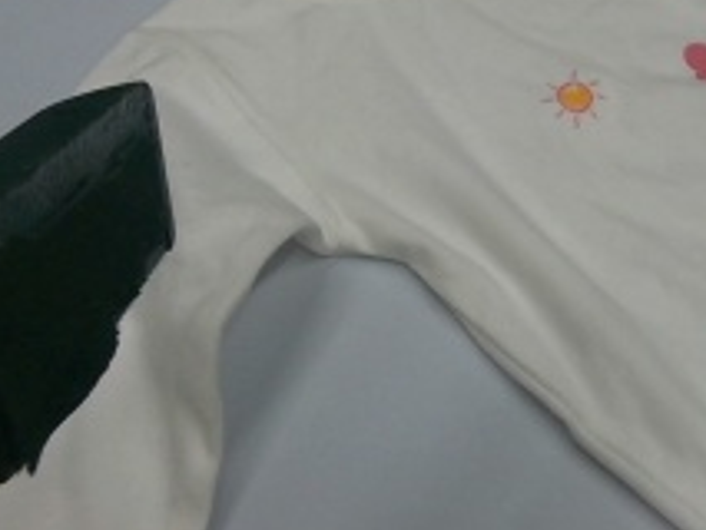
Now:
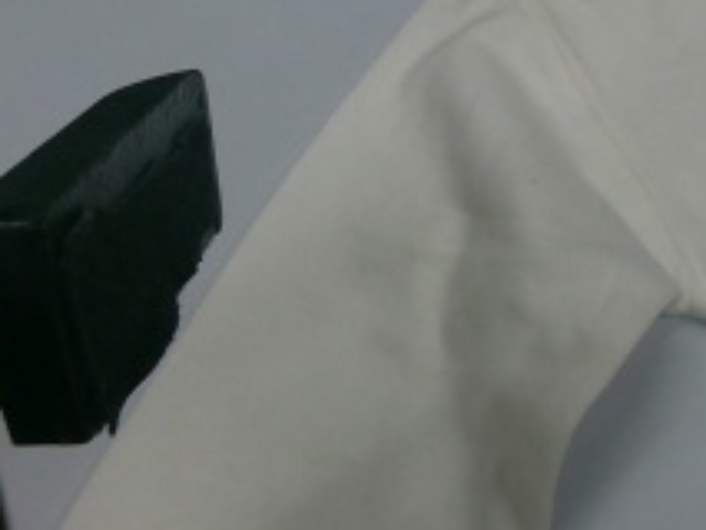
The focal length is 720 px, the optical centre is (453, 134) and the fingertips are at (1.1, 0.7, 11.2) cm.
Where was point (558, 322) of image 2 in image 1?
[207, 255]
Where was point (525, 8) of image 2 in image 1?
[185, 53]
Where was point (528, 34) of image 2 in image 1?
[190, 72]
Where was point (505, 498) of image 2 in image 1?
[187, 404]
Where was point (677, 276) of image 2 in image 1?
[324, 221]
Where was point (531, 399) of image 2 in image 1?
[191, 315]
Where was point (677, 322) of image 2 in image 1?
[335, 260]
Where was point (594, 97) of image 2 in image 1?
[250, 109]
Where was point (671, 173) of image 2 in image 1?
[315, 152]
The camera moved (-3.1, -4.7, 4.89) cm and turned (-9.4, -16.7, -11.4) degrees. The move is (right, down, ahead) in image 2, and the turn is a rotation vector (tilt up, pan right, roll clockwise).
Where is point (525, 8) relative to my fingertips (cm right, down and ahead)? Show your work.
In image 1: (185, 53)
Lens distortion: small
With the camera's turn undone = (185, 53) rotated by (9.4, 16.7, 11.4) degrees = (432, -92)
Disparity in y = -92 - 8 = -100 px
Pixels from centre = -92 - 134 = -226 px
Depth = (focal length * move down - pixels from centre * move ahead) / disparity = (720 * (-4.7) - (-226) * 4.89) / (-100) = (-3384 - (-1105.14)) / (-100) = -2278.86 / (-100) = 22.8 cm
Right of the camera = (x - centre x) * depth / focal length = (525 - 453) * 22.8 / 720 = 2.3 cm
Down from the camera = (y - centre y) * depth / focal length = (8 - 134) * 22.8 / 720 = -4.0 cm
Offset = (right, down, depth) - fingertips = (2.3, -4.0, 22.8) - (1.1, 0.7, 11.2) = (1.2, -4.7, 11.6) cm
Between the fingers? no
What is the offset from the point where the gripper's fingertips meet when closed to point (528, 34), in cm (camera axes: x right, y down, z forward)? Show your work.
In image 1: (190, 72)
Lens distortion: small
With the camera's turn undone = (190, 72) rotated by (9.4, 16.7, 11.4) degrees = (433, -72)
Disparity in y = -72 - 34 = -106 px
Pixels from centre = -72 - 134 = -206 px
Depth = (focal length * move down - pixels from centre * move ahead) / disparity = (720 * (-4.7) - (-206) * 4.89) / (-106) = (-3384 - (-1007.34)) / (-106) = -2376.66 / (-106) = 22.4 cm
Right of the camera = (x - centre x) * depth / focal length = (528 - 453) * 22.4 / 720 = 2.3 cm
Down from the camera = (y - centre y) * depth / focal length = (34 - 134) * 22.4 / 720 = -3.1 cm
Offset = (right, down, depth) - fingertips = (2.3, -3.1, 22.4) - (1.1, 0.7, 11.2) = (1.2, -3.8, 11.2) cm
Between the fingers? no
